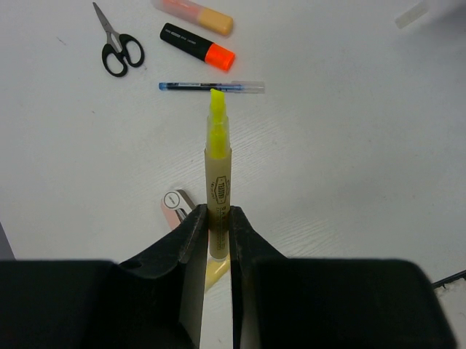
Q: Next: overall length of the orange-black highlighter near (190, 43). Reply in plain English.
A: The overall length of the orange-black highlighter near (190, 43) works out to 0.106 m.
Q: What gripper opening do I need for the orange-black highlighter near (190, 43)? Reply in plain English.
A: In reality, the orange-black highlighter near (190, 43) is 0.025 m wide.
Q: Taking depth into account, what's the distance between the orange-black highlighter near (190, 43) and the blue pen near (237, 86)? Reply in plain English.
A: From the orange-black highlighter near (190, 43) to the blue pen near (237, 86) it is 0.083 m.
